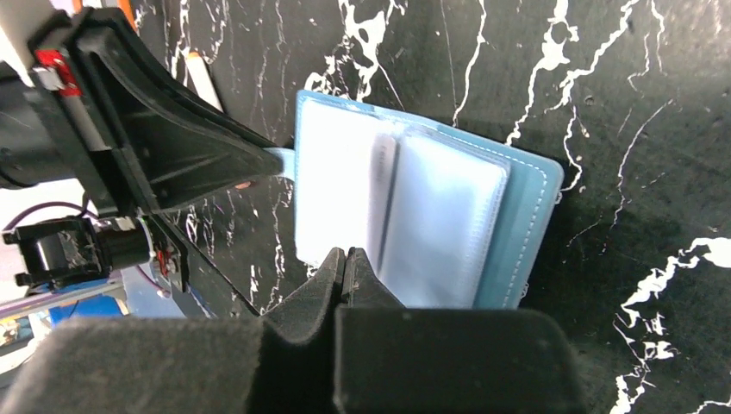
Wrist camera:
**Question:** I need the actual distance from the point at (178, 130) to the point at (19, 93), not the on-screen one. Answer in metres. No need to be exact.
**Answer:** Straight line: 0.07 m.

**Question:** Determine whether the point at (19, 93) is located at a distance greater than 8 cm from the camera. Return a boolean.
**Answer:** true

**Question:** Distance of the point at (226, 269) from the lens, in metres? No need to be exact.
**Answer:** 0.37 m, roughly.

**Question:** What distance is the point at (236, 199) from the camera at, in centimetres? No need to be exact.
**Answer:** I'd estimate 32 cm.

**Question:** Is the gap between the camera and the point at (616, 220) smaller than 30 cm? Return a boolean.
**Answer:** true

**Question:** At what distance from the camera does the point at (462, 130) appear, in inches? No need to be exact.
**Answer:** Estimated at 6 in.

